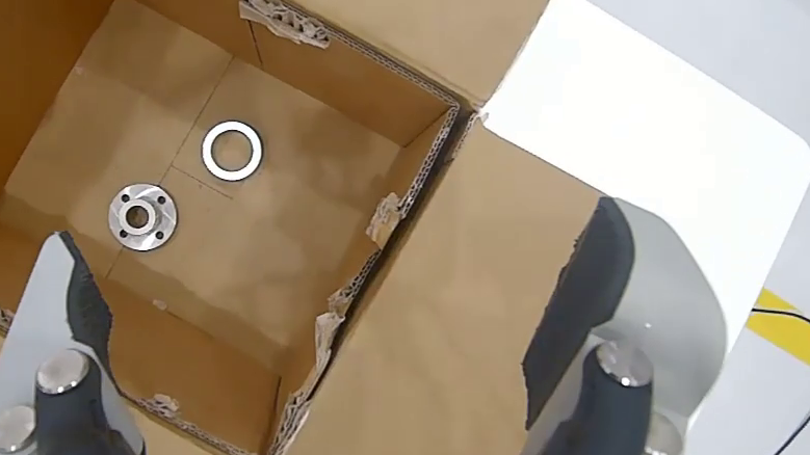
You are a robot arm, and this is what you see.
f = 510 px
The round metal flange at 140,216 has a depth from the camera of 17 inches.
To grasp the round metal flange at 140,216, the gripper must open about 2 inches.
